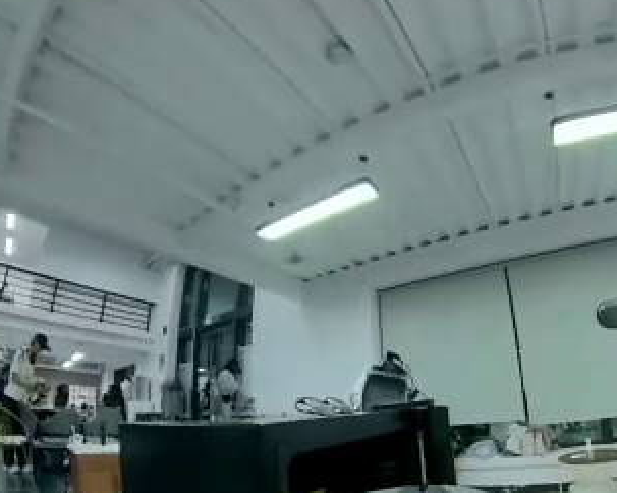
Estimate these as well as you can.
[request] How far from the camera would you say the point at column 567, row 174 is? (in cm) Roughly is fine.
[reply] 212 centimeters
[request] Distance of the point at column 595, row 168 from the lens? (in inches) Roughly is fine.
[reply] 77 inches
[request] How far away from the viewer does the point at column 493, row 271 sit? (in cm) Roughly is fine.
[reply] 303 centimeters
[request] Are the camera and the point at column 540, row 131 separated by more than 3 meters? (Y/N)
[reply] N
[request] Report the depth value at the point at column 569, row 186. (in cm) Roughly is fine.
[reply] 224 centimeters
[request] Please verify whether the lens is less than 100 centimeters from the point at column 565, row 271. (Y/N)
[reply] N
